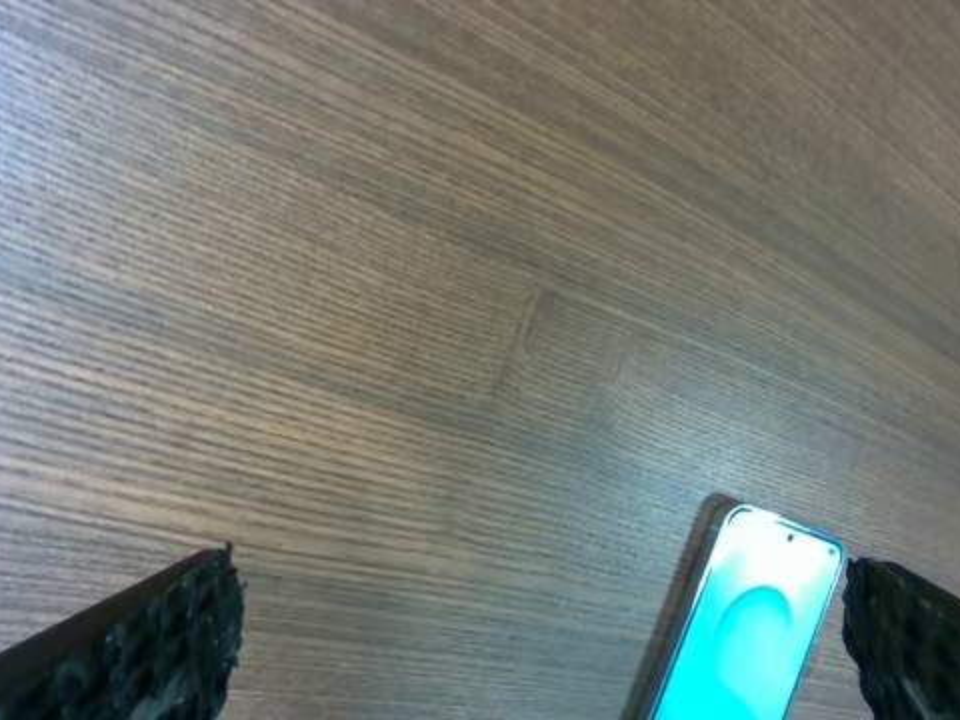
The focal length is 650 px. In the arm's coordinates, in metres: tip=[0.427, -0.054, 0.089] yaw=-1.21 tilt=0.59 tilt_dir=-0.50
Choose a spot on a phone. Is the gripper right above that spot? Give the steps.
Phone: at (755, 637)
Going straight down, the gripper lands at: (389, 451)
Offset right in the picture: about 0.139 m
Offset up in the picture: about -0.085 m
Picture right, in the arm's axes = (cos(yaw), sin(yaw)) = (cos(-1.21), sin(-1.21)) = (0.353, -0.936)
Picture up, in the arm's axes = (-sin(yaw), cos(yaw)) = (0.936, 0.353)
Move = offset right * picture right + offset up * picture up = 0.139 * (0.353, -0.936) + (-0.085) * (0.936, 0.353) = (-0.030, -0.160) m
New position = tip + move = (0.427, -0.054) + (-0.030, -0.160) = (0.397, -0.214) m
Length of the move = sqrt((-0.030)^2 + (-0.160)^2) = 0.163 m
Lined up (within 0.02 m)? 0.163 >= 0.02, so no
